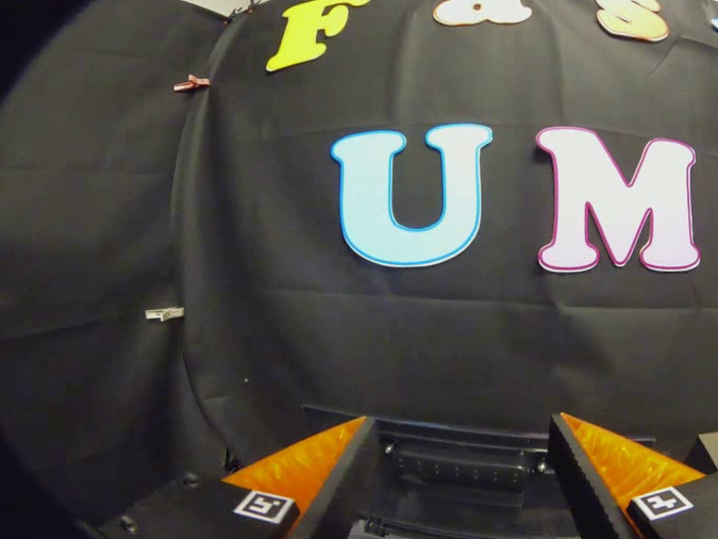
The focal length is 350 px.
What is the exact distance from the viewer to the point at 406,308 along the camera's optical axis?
0.66 m

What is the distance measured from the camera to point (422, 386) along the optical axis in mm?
651

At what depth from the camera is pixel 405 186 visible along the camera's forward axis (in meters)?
0.66

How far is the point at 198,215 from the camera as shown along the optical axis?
2.797ft

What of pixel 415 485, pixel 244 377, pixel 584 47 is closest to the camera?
pixel 415 485

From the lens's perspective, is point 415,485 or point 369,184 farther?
point 369,184

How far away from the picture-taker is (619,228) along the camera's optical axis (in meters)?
0.51

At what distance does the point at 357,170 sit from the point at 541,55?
49.8cm

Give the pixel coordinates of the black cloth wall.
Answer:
(95, 235)

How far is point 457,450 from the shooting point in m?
0.26

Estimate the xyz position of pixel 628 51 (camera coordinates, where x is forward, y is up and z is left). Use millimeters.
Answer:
(458, 598, -537)

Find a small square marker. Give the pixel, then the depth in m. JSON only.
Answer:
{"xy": [264, 507], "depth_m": 0.068}

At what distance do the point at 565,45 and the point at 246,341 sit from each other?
1082 mm

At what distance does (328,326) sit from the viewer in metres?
0.72

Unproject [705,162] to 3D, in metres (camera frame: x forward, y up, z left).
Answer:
(0.414, 0.279, -0.677)

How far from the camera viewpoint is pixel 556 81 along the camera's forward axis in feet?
1.76

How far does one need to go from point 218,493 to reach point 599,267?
0.66 meters

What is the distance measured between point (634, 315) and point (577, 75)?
0.59m

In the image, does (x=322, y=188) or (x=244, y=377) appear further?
(x=244, y=377)
